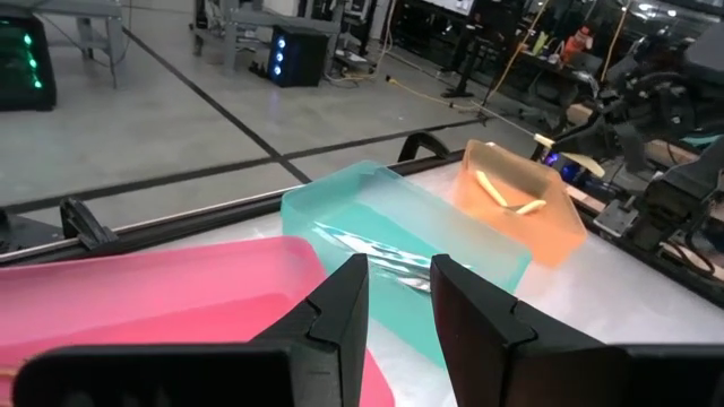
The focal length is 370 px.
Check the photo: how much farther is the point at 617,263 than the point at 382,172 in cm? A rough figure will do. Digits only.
9

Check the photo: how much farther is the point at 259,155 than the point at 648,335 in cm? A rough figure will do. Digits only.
181

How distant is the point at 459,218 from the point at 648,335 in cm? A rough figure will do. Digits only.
30

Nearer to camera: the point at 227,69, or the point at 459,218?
point at 459,218

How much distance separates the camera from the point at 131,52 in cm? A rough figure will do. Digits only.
312

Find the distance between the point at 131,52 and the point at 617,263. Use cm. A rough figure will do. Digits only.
377

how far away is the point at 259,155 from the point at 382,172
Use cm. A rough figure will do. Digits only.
192

